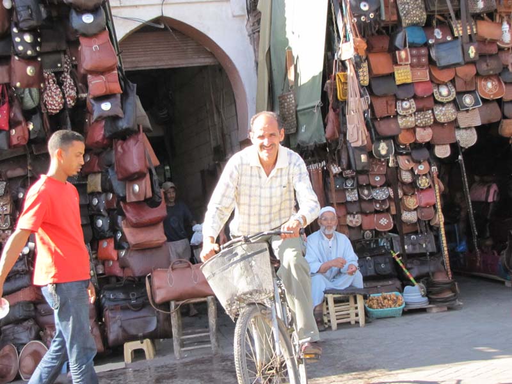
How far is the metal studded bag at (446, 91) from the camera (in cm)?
754.3
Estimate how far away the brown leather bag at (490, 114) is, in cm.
771.5
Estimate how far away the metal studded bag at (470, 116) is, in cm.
764.8
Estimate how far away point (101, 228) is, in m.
7.34
